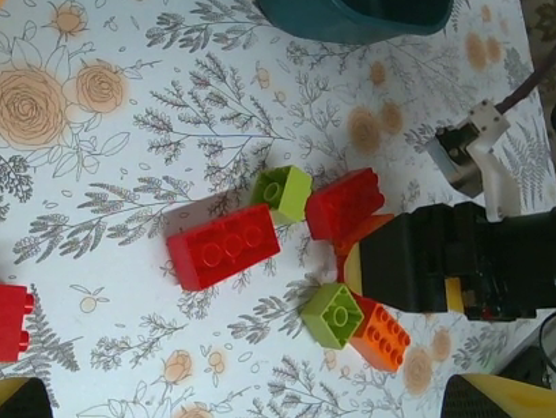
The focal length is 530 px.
Holding the gripper still, which way must the orange lego seen at (381, 338) be shifted, right or left as the camera sees it, to end up at the gripper? Answer: left
If you had to point to where the orange lego seen at (381, 338) is, would you point right or left of centre? Answer: right
